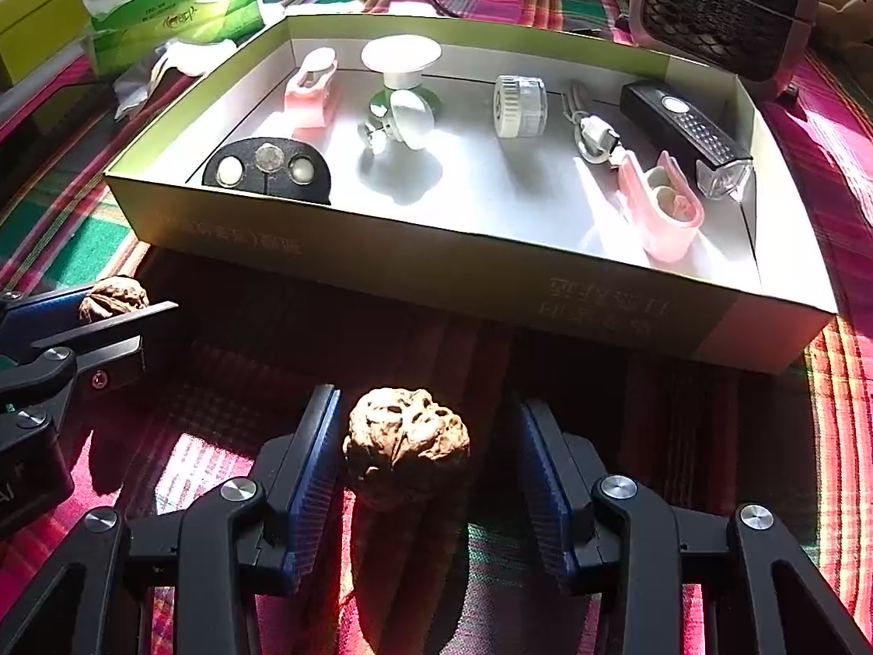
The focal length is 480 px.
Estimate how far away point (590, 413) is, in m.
0.13
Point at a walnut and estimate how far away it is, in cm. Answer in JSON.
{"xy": [406, 444], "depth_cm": 9.3}
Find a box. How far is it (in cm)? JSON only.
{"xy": [743, 300], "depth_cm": 10.5}
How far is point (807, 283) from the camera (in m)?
0.11
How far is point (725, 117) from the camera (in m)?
0.20
